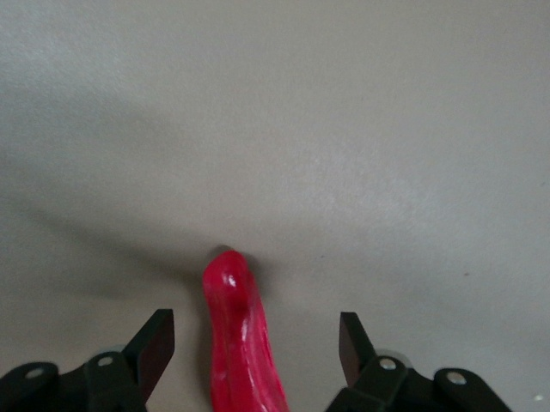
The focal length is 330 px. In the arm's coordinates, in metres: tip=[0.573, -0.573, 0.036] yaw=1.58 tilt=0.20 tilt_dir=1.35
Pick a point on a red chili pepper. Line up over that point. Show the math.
Red chili pepper: at (236, 344)
Spot straight below the gripper: (253, 323)
Offset right in the image ≈ -0.009 m
Offset up in the image ≈ -0.010 m
Image right, in the arm's axes = (cos(yaw), sin(yaw)) = (cos(1.58), sin(1.58)) = (-0.009, 1.000)
Image up, in the arm's axes = (-sin(yaw), cos(yaw)) = (-1.000, -0.009)
Move = offset right × image right + offset up × image up = -0.009 × (-0.009, 1.000) + (-0.010) × (-1.000, -0.009) = (0.010, -0.009) m
New position = tip + move = (0.573, -0.573) + (0.010, -0.009) = (0.583, -0.582) m
Distance to move = √(0.010² + (-0.009)²) = 0.013 m
Already lined up (within 0.02 m)? 0.013 < 0.02, so yes
